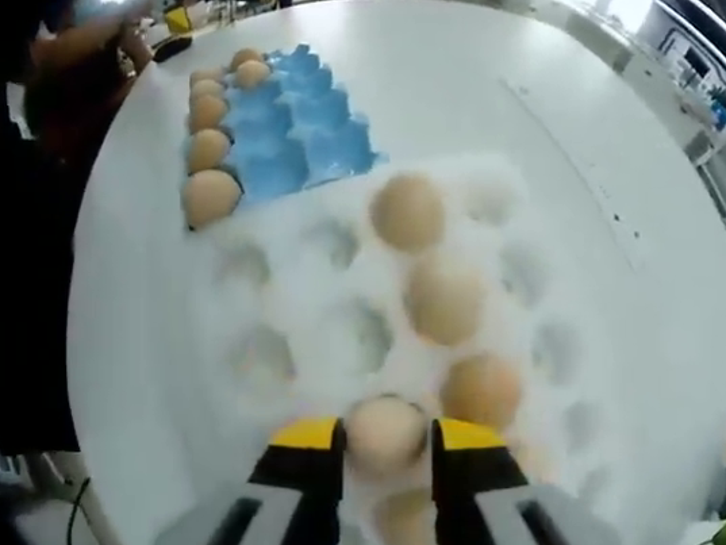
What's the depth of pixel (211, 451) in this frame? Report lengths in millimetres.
135 mm
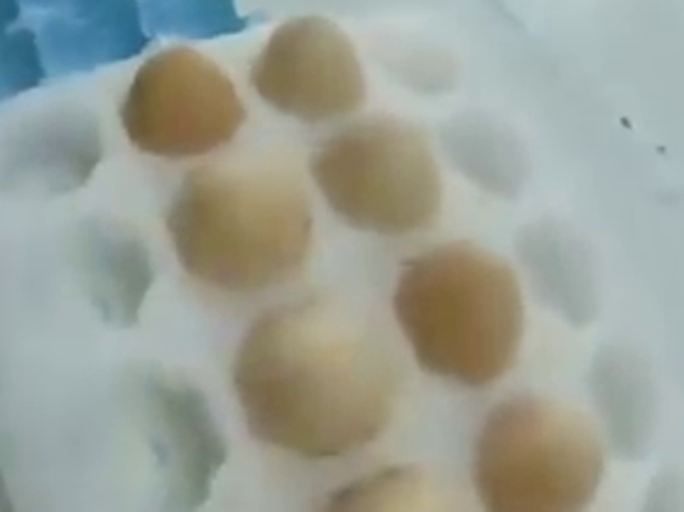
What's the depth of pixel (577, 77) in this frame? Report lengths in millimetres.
312 mm
